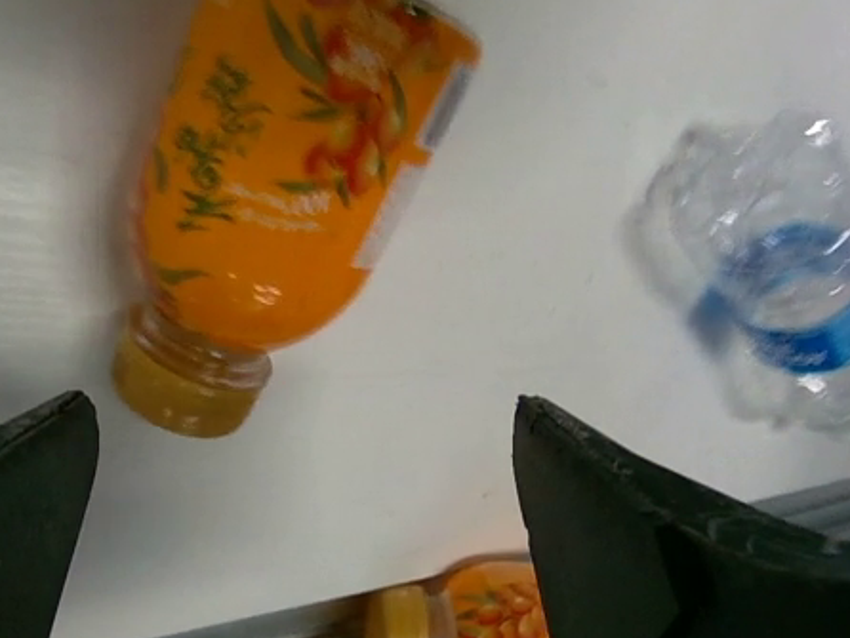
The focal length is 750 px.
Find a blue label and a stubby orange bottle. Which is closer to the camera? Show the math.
Blue label: pixel (831, 347), depth ≈ 32.6 cm
Stubby orange bottle: pixel (319, 82), depth ≈ 14.4 cm
Compare the depths: 14.4 < 32.6
Closer: stubby orange bottle
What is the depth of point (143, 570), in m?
0.236
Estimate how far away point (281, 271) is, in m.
0.161
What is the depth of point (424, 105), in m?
0.154
